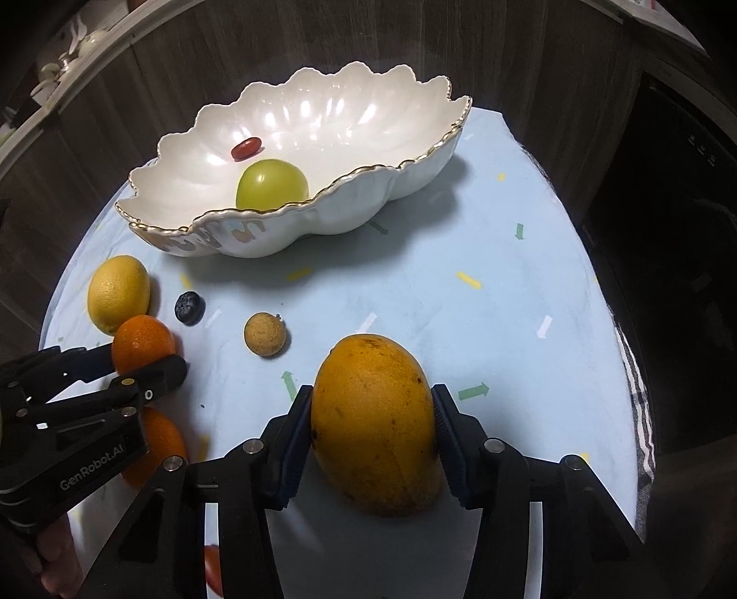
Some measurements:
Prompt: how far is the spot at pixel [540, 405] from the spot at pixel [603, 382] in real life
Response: approx. 4.3 centimetres

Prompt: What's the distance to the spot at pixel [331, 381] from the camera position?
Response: approx. 9.8 centimetres

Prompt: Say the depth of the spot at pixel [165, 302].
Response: approx. 16.7 centimetres

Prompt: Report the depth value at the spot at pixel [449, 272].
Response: approx. 15.5 centimetres

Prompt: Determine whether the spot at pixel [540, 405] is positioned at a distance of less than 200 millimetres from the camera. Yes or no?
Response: yes

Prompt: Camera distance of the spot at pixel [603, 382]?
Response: approx. 11.1 centimetres

